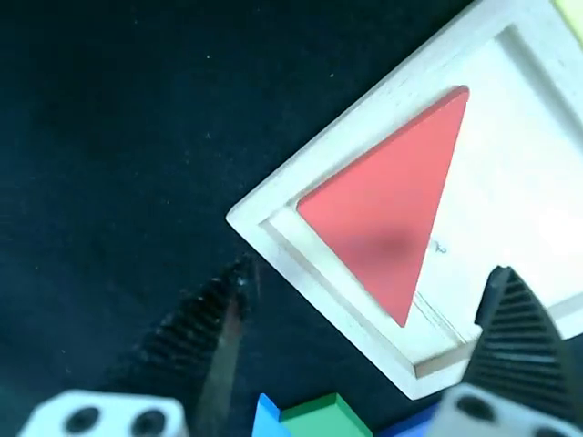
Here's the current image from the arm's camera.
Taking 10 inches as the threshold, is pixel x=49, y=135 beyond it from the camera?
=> no
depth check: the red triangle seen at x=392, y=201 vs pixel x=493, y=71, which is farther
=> the red triangle seen at x=392, y=201
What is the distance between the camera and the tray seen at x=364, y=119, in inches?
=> 5.6 inches
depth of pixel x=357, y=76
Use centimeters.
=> 14.0 centimeters
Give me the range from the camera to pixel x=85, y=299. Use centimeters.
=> 20.9 centimeters
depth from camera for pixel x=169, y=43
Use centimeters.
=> 14.2 centimeters
